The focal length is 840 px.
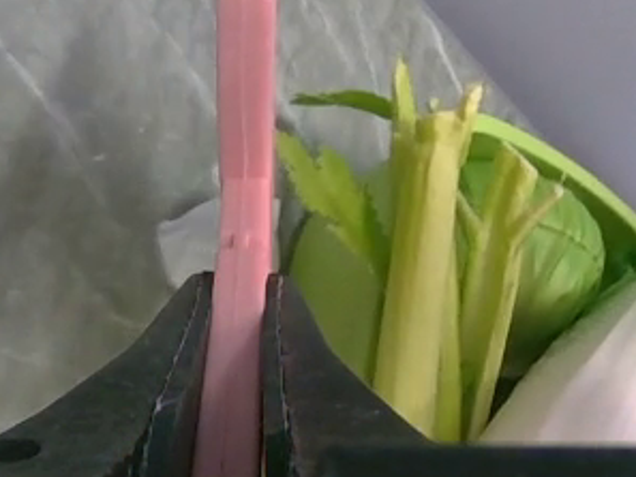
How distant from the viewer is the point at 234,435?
109mm

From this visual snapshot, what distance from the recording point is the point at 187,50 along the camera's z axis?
34.4cm

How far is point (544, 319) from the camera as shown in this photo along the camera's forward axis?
13.62 inches

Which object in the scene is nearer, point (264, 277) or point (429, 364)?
point (264, 277)

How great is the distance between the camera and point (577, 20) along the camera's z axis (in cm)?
49.4

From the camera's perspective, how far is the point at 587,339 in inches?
11.82

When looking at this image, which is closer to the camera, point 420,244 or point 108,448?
point 108,448

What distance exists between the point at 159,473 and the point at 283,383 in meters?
0.021

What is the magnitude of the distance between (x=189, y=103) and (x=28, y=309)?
108 millimetres

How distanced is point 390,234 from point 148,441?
0.663ft

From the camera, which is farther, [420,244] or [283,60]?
[283,60]

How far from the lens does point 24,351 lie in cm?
28.4

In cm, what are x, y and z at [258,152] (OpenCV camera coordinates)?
(-1.1, -1.5, 14.7)

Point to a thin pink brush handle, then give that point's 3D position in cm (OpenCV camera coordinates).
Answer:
(247, 73), at (-1.2, -2.9, 14.4)

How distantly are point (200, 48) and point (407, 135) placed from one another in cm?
11.3

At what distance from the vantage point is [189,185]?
1.115 feet

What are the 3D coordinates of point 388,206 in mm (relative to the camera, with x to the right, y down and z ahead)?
(24, -11, 287)

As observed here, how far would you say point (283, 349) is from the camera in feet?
0.364
